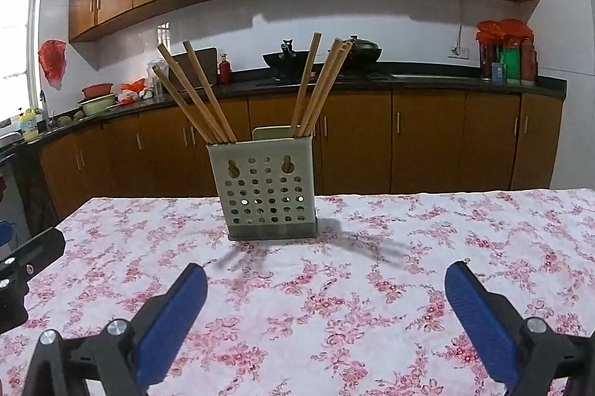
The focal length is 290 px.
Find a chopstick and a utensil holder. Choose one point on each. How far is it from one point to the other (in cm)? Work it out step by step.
Chopstick: pixel (225, 125), depth ≈ 31.8 cm
Utensil holder: pixel (264, 175), depth ≈ 35.1 cm
Gap across the image ≈ 7.2 cm
Depth gap = 35.1 − 31.8 = 3.3 cm
Total distance = √(gap across the image² + depth gap²) = √(7.2² + 3.3²) = 7.9 cm
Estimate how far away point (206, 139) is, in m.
0.321
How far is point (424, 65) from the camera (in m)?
1.810
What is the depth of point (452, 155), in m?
1.498
